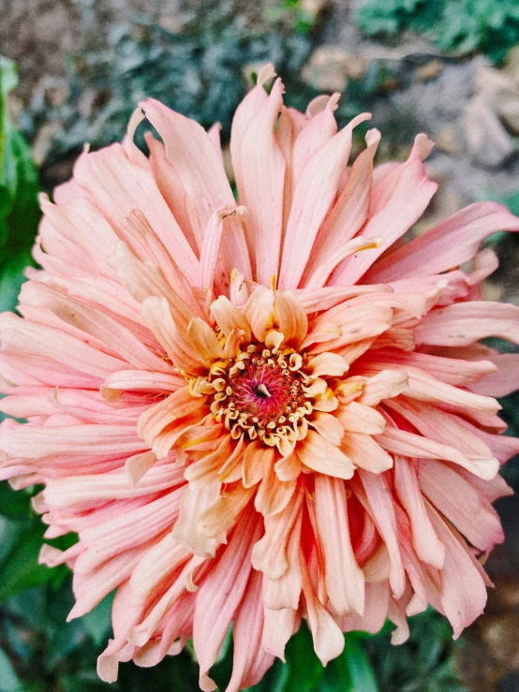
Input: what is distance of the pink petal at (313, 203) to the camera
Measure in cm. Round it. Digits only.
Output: 17
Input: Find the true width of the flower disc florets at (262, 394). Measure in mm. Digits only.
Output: 19
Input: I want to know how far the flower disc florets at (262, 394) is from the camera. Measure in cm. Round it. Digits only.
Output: 17
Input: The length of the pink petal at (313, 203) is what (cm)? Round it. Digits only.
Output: 4
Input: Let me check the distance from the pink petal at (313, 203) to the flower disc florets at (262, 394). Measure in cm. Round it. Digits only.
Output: 4
